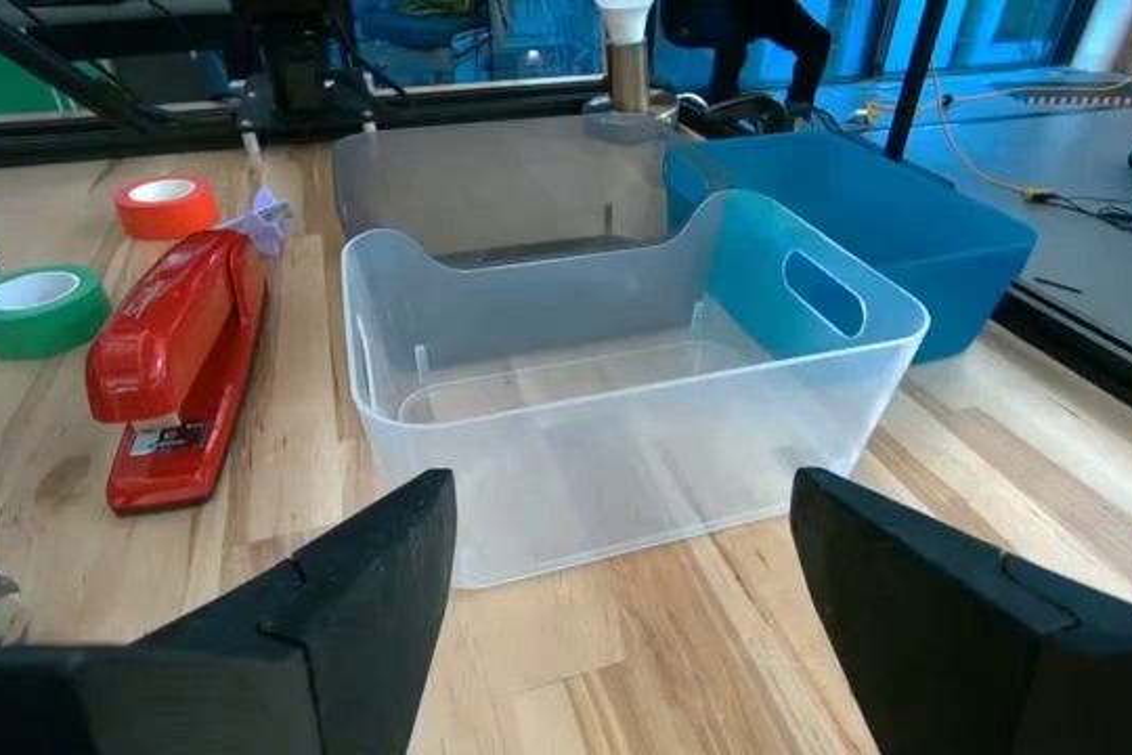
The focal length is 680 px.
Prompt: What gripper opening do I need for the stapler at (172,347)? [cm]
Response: 6.9 cm

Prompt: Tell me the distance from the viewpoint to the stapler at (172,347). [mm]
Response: 271 mm

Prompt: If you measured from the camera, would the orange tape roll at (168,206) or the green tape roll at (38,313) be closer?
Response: the green tape roll

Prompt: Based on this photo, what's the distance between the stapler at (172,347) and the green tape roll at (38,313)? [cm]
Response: 13.6 cm

